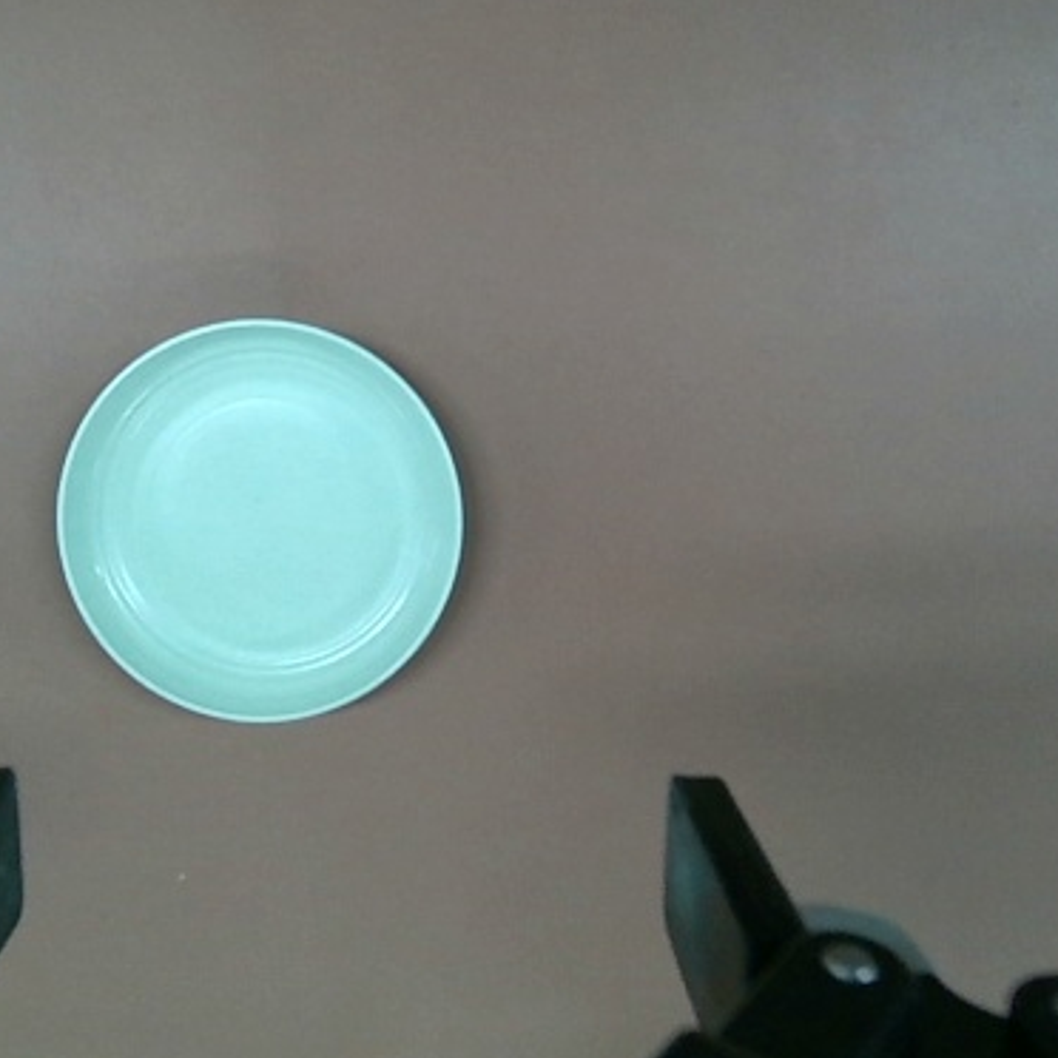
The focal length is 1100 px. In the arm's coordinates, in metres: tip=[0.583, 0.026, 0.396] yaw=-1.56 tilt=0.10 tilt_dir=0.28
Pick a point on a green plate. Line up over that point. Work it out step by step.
Green plate: pixel (257, 493)
Spot straight below the gripper: (418, 505)
Offset right in the image ≈ -0.082 m
Offset up in the image ≈ 0.006 m
Image right, in the arm's axes = (cos(yaw), sin(yaw)) = (cos(-1.56), sin(-1.56)) = (0.011, -1.000)
Image up, in the arm's axes = (-sin(yaw), cos(yaw)) = (1.000, 0.011)
Move = offset right × image right + offset up × image up = -0.082 × (0.011, -1.000) + 0.006 × (1.000, 0.011) = (0.005, 0.082) m
Goal = tip + move = (0.583, 0.026) + (0.005, 0.082) = (0.588, 0.108) m
Length of the move = √(0.005² + 0.082²) = 0.082 m
Lined up to begin with (within 0.02 m)? 0.082 ≥ 0.02, so no
